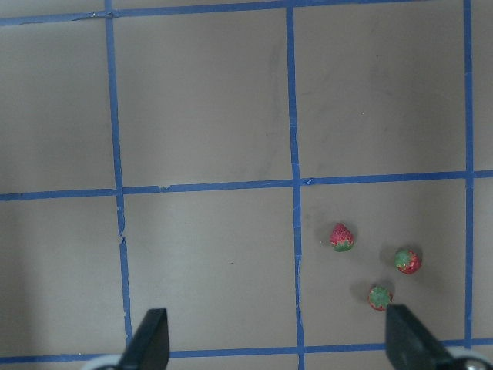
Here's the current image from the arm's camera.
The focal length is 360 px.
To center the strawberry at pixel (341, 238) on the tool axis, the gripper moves 10.8 cm right and 4.3 cm down.
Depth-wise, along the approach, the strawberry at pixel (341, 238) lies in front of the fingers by 30.6 cm.
